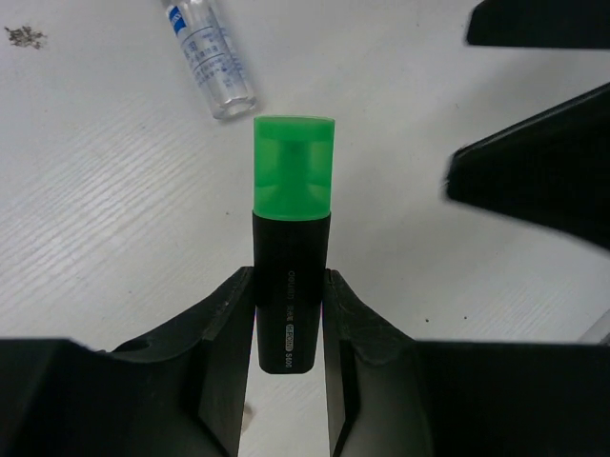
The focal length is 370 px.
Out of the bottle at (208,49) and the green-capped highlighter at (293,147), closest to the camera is the green-capped highlighter.
